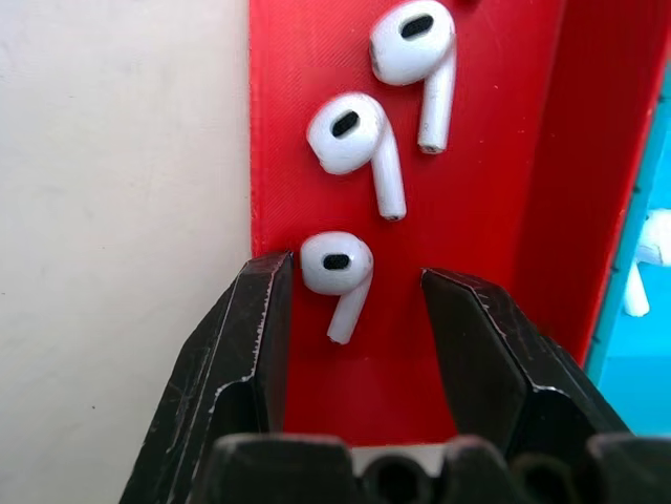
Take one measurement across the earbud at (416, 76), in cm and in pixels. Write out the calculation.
True size ≈ 1.7 cm
Edge pixels: (376, 76), (455, 76)
Size in the image = 455 − 376 = 79 px
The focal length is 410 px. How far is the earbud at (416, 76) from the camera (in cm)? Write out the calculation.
Depth = focal length × true size ÷ size in the image = 410 × 1.7 ÷ 79 = 8.8 cm
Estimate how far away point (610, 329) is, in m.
0.083
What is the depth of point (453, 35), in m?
0.084
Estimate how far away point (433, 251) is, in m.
0.106
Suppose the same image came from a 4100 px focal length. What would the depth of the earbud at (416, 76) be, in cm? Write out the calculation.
Depth = focal length × true size ÷ size in the image = 4100 × 1.7 ÷ 79 = 88.2 cm
